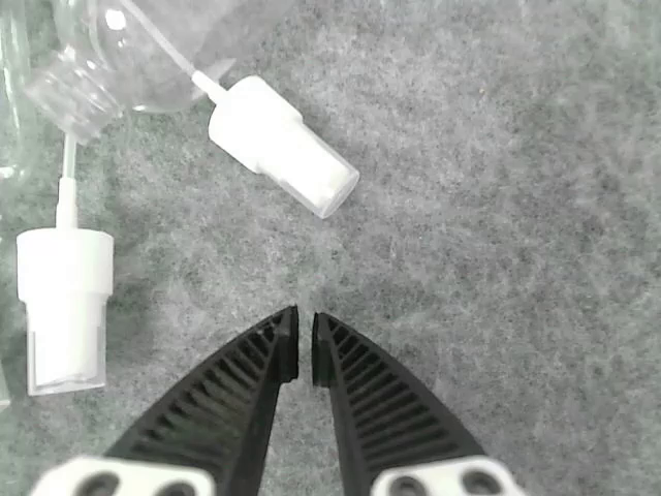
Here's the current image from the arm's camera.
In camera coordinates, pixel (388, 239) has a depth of 148 mm.
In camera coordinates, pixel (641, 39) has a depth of 155 mm.
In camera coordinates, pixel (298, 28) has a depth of 158 mm.
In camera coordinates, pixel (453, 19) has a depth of 157 mm.
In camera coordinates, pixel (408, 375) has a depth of 103 mm.
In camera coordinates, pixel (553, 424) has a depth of 141 mm.
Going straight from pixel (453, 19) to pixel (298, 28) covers 52 mm.
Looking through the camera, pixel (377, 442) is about 85 mm away.
